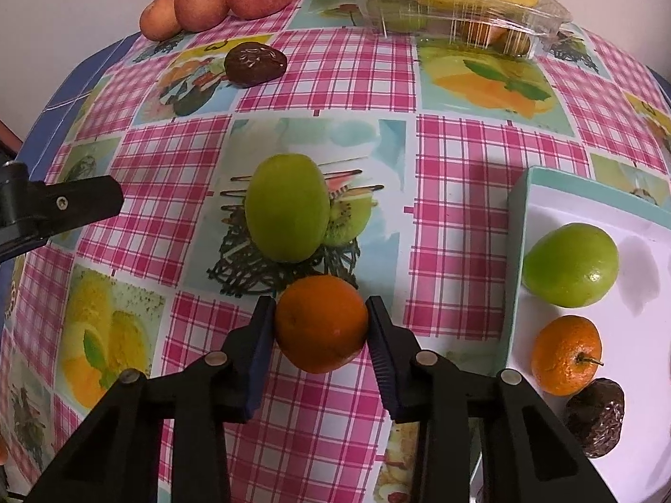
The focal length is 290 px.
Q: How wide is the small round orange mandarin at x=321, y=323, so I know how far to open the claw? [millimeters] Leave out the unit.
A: 34
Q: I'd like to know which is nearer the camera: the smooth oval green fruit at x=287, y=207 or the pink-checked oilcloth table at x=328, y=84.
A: smooth oval green fruit
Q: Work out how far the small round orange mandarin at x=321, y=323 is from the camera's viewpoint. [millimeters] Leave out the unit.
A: 95
